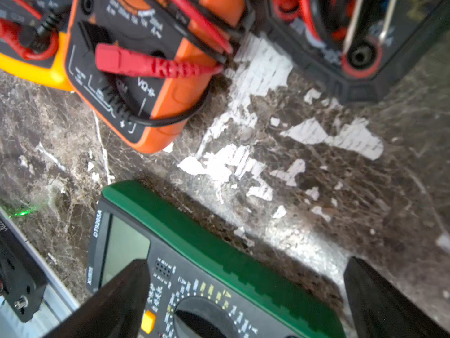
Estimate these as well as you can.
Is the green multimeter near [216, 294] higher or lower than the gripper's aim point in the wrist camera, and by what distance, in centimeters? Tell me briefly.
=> Estimate: 2.9 cm down.
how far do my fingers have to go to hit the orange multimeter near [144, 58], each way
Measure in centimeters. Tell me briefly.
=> 4.2 cm left, 8.2 cm up and 2.7 cm forward, gripper frame.
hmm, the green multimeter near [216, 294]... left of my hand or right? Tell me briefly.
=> Left.
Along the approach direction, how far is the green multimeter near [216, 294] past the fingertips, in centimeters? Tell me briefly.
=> That'd be 0.7 cm.
